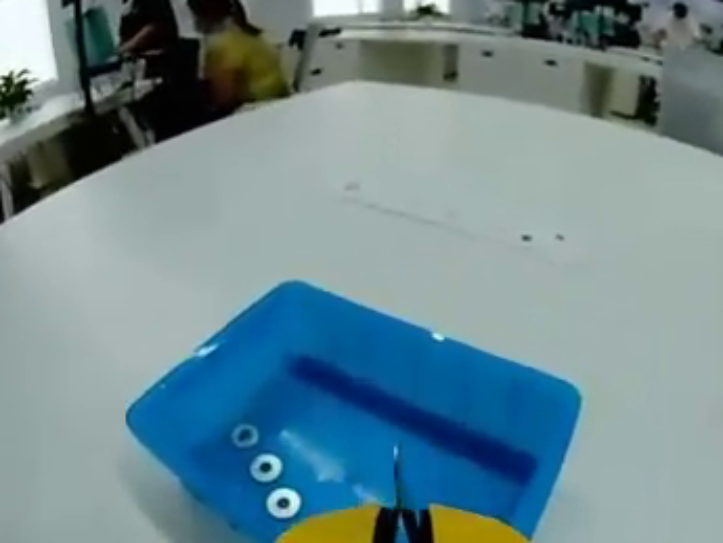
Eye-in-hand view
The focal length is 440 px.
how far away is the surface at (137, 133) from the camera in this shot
The surface at (137, 133) sits about 195.2 cm away.
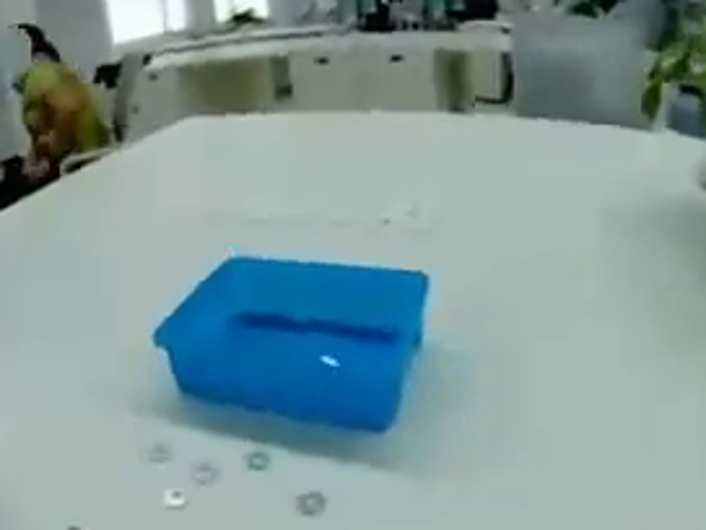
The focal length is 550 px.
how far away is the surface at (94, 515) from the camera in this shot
The surface at (94, 515) sits about 24.9 cm away.
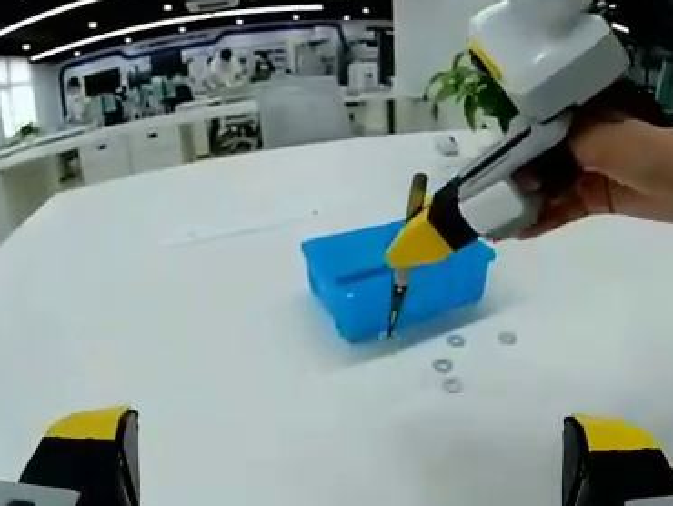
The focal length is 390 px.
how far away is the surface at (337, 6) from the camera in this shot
The surface at (337, 6) sits about 443.4 cm away.
